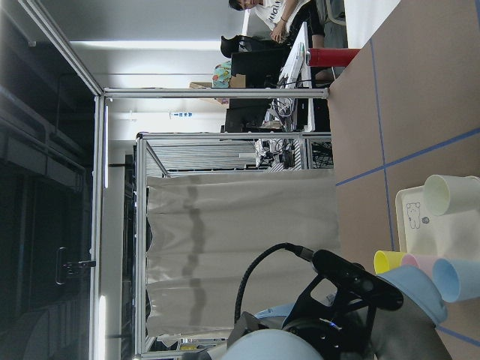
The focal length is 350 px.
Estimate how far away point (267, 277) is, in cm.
187.9
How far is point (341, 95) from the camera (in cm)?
130.7
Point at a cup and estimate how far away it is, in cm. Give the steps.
Pixel: (447, 194)
Endpoints: (451, 176), (451, 213)
Apparent size = 213 − 176 = 37 px
Real size ≈ 6.7 cm
Depth = focal length × real size / apparent size = 350 × 6.7 / 37 = 63.4 cm
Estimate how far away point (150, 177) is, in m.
1.93
